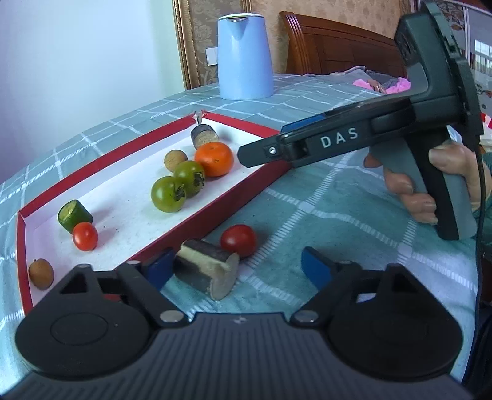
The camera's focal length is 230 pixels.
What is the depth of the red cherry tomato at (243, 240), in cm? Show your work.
Real size ~ 2.7 cm
Endpoints: (224, 231), (256, 247)
Size in pixels = sqrt((256 - 224)**2 + (247 - 231)**2) = 36 px
Distance from the camera = focal length * real size / size in pixels = 230 * 2.7 / 36 = 17.2 cm
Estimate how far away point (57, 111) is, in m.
0.768
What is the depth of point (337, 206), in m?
0.204
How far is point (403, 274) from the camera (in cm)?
7.1
